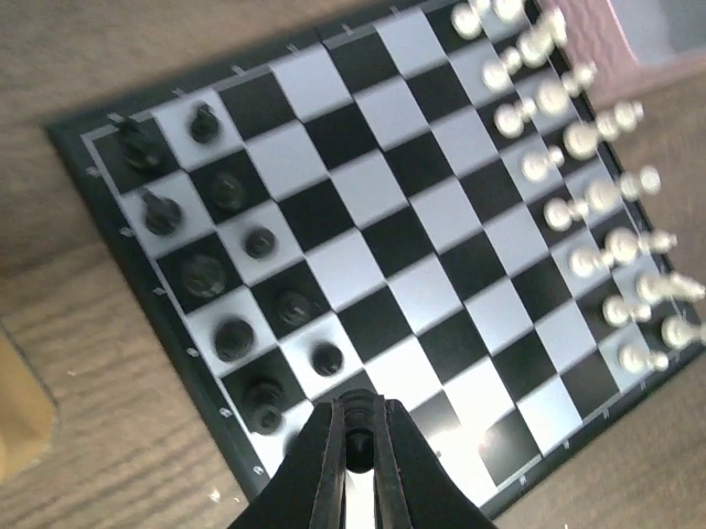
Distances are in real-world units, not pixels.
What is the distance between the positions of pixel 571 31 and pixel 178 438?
0.320 m

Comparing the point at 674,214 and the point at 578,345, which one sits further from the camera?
the point at 674,214

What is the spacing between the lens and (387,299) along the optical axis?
22.5 cm

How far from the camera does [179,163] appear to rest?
0.679 feet

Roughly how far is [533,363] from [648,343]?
8.2 centimetres

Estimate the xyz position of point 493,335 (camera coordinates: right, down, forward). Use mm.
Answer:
(75, 37, 237)

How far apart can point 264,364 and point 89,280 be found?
0.094m

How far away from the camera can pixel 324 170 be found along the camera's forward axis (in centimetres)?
22.3

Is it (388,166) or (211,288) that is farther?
(388,166)

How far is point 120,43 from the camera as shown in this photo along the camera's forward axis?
0.222 metres

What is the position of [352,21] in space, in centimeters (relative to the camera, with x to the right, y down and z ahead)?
(-0.3, -13.6, 23.7)

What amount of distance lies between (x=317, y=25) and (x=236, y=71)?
5.2 cm

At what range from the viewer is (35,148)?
20.8 cm

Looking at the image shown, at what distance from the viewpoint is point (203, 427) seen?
0.700 ft

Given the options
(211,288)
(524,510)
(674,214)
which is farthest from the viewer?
(674,214)

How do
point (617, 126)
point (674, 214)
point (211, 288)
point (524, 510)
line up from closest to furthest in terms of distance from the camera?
point (211, 288) → point (617, 126) → point (524, 510) → point (674, 214)

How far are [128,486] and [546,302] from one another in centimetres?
23.7

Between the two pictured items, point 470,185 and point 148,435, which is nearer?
point 148,435

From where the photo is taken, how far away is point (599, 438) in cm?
26.6

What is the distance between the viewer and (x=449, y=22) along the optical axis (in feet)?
0.820

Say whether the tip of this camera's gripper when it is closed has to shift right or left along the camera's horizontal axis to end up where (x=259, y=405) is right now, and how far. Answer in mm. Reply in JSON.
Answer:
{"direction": "left", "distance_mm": 45}

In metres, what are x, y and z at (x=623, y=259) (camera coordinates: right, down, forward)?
(0.159, -0.005, 0.255)

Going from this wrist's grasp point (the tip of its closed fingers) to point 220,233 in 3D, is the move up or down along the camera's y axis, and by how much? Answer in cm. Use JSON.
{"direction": "up", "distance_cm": 5.2}

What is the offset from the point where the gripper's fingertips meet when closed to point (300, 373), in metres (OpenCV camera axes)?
(-0.028, 0.016, 0.116)

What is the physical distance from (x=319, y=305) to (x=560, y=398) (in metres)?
0.148

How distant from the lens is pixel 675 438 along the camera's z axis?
10.98 inches

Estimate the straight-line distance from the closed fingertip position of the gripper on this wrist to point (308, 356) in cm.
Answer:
12.0
